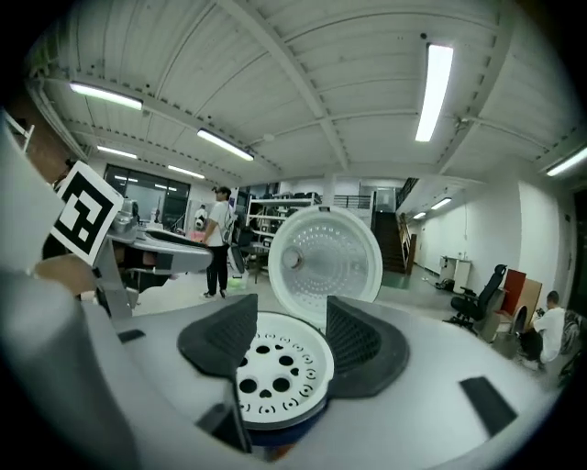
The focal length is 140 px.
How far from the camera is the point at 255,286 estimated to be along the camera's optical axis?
2496 millimetres

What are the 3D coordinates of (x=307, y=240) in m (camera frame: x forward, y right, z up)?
(0.327, 0.036, -0.024)

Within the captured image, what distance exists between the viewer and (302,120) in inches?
72.51

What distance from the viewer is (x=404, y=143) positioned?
5.724 feet

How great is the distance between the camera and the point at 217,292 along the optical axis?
202.9cm

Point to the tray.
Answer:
(275,371)

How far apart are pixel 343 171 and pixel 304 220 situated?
10.258ft

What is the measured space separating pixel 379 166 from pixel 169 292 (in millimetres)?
4535

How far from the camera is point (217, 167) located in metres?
3.952

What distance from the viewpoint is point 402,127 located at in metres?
1.433

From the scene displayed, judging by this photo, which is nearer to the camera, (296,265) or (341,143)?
(296,265)

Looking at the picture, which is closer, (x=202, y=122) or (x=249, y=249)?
(x=202, y=122)

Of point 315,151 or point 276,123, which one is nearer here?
point 276,123

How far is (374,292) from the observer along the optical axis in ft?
0.723

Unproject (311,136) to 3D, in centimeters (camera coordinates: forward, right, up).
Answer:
(220.2, 33.7, 167.9)

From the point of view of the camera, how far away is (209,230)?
1.771 m

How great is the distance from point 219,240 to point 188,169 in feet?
11.349

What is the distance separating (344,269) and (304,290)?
0.358ft
